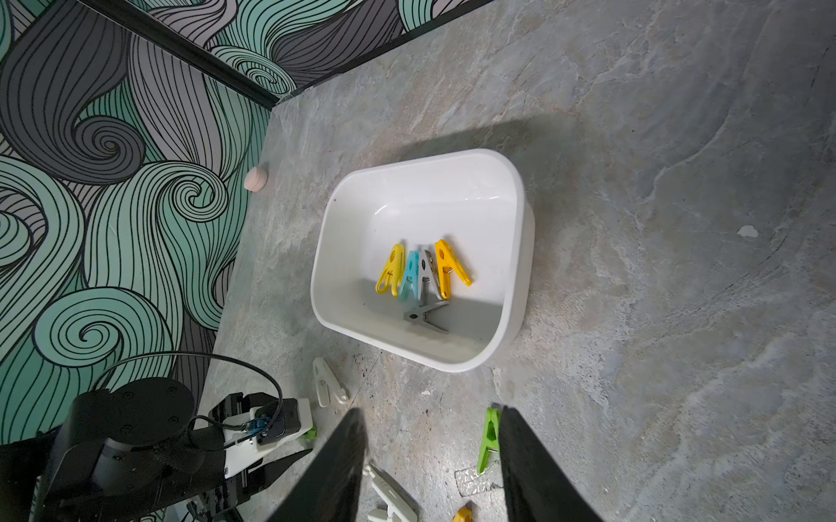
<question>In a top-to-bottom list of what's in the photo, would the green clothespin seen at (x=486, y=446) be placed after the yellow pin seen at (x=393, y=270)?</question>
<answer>Yes</answer>
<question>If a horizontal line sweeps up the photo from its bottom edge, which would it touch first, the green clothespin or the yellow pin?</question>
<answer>The green clothespin</answer>
